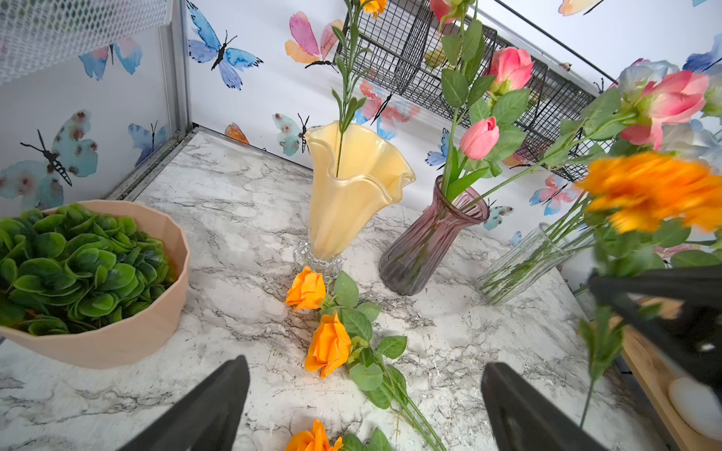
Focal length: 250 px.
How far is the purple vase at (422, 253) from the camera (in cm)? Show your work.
Real size: about 21.9 cm
Edges: (395, 292), (469, 188)
Size in the image = sqrt((469 - 395)^2 + (292 - 188)^2) = 128 px
Depth = focal length * real size / size in the image = 250 * 21.9 / 128 = 42.8 cm
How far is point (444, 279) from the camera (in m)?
0.576
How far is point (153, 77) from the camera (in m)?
0.460
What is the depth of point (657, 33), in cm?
49.4
